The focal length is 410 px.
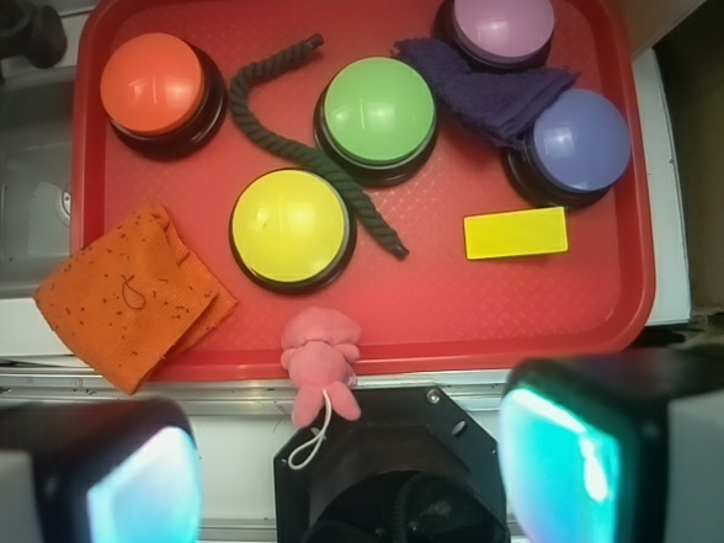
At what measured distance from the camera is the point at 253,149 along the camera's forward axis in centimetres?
29.2

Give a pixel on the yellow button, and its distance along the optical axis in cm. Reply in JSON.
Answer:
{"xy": [292, 224], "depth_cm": 25.7}

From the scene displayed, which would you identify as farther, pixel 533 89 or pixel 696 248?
pixel 696 248

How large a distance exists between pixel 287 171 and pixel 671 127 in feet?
1.038

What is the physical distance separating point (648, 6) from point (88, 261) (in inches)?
17.44

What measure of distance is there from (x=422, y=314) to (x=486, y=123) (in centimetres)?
13.5

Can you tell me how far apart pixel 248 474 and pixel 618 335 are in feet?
0.948

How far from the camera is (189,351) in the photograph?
0.282m

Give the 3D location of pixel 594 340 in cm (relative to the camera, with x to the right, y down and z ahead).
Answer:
(17.1, 5.1, 29.4)

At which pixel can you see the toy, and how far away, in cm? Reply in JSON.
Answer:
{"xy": [323, 361], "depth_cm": 24.0}

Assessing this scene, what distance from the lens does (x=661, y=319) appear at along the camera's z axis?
309mm

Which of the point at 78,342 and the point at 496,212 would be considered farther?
the point at 496,212

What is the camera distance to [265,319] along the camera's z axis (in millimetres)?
287

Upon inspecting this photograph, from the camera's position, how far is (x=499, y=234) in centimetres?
29.0

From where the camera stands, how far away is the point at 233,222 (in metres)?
0.258

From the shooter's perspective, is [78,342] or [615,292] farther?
[615,292]

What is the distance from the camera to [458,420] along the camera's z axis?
0.272 meters

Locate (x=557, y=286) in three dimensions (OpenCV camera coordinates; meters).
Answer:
(0.146, 0.011, 0.302)

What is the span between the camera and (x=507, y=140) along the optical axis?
26.2cm
